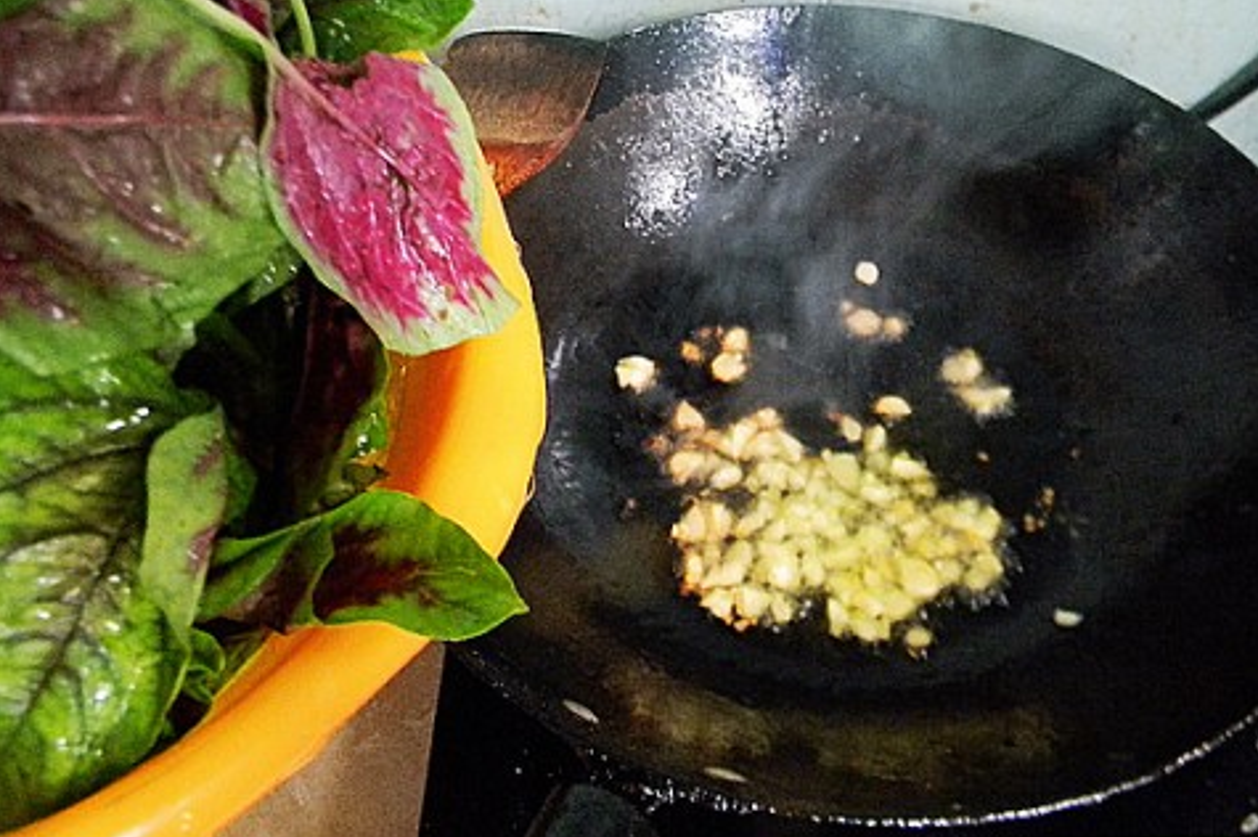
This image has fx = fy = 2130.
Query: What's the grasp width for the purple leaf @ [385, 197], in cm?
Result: Around 5.0 cm, I'd say.
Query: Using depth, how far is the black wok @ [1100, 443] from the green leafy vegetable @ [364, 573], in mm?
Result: It's about 354 mm.
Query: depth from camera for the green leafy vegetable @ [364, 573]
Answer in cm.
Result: 52.3 cm, roughly.
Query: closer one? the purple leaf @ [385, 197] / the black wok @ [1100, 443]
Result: The purple leaf, by the look of it.
